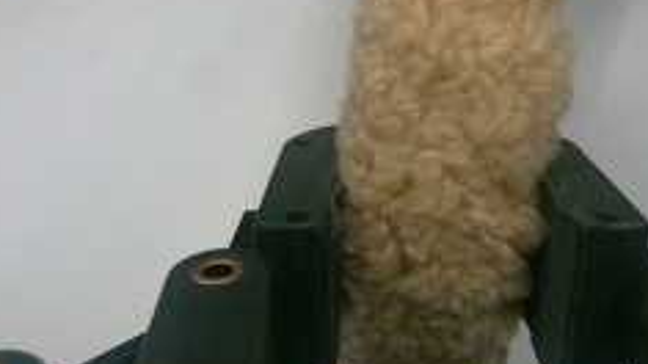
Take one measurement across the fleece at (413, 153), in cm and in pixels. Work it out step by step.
Real size: about 3.3 cm
Edge pixels: (336, 143), (541, 171)
Apparent size = sqrt((541 - 336)^2 + (171 - 143)^2) = 207 px
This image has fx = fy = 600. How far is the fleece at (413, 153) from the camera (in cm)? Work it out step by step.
Depth = focal length * real size / apparent size = 600 * 3.3 / 207 = 9.6 cm
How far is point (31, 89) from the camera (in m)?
0.306
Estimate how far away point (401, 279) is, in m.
0.094
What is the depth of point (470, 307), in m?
0.094
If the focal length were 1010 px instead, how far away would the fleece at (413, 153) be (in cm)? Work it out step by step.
Depth = focal length * real size / apparent size = 1010 * 3.3 / 207 = 16.1 cm
